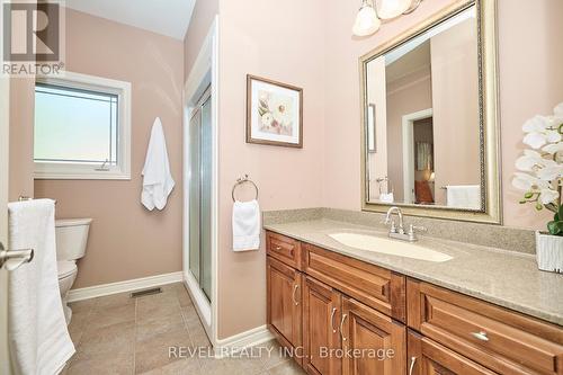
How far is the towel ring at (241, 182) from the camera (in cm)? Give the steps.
Edges: (247, 174), (233, 201)
Physical span: about 20.7 cm
Span in the image = sqrt((247 - 233)^2 + (201 - 174)^2) = 30 px
Focal length: about 240 px
Depth = focal length * physical span / span in the image = 240 * 20.7 / 30 = 165.6 cm
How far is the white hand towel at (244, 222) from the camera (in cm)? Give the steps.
Edges: (245, 201), (245, 251)
Physical span: about 32.5 cm
Span in the image = 251 - 201 = 50 px
Depth = focal length * physical span / span in the image = 240 * 32.5 / 50 = 156.0 cm
